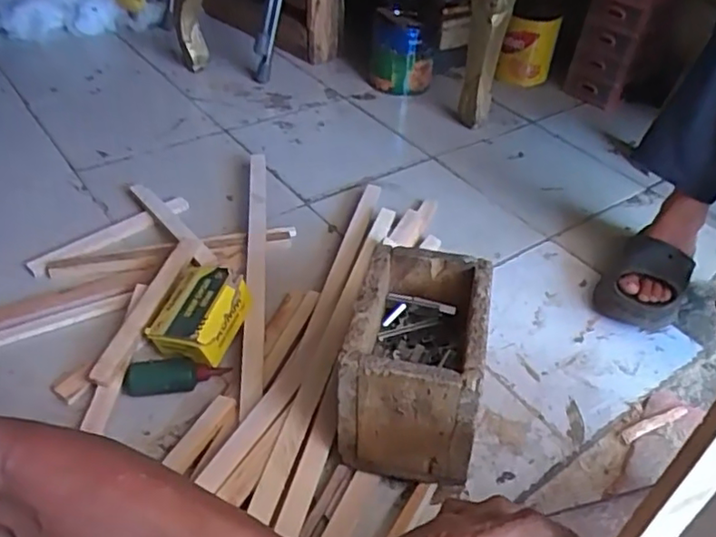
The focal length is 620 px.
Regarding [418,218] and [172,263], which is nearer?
[172,263]

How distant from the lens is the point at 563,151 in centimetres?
125.1

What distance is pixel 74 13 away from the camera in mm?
1389

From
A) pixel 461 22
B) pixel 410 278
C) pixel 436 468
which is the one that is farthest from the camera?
pixel 461 22

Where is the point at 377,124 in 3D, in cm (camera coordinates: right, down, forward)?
(4.1, -29.2, 125.6)

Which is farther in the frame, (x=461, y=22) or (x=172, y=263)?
(x=461, y=22)

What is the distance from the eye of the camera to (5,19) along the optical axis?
135.4 centimetres

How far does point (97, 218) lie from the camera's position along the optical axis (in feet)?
3.220

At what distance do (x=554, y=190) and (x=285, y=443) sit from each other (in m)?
0.753

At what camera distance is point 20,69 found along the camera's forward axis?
128.8cm

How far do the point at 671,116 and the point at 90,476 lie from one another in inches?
32.84

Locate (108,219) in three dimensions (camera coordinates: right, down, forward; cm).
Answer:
(-39.2, -7.6, 97.1)

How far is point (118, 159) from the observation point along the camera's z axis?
1.092m

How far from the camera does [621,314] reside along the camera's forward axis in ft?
2.926

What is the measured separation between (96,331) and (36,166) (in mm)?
440

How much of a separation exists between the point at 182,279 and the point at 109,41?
0.837 metres

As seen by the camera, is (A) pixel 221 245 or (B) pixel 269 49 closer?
(A) pixel 221 245

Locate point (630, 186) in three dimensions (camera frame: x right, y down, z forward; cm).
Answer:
(51.8, -15.6, 117.5)

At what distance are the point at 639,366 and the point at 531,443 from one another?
0.216 metres

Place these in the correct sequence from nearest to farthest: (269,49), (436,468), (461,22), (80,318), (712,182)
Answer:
(436,468) → (80,318) → (712,182) → (269,49) → (461,22)

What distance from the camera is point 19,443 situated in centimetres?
36.8

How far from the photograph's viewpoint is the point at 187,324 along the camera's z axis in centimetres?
75.9

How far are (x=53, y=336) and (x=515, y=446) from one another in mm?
594
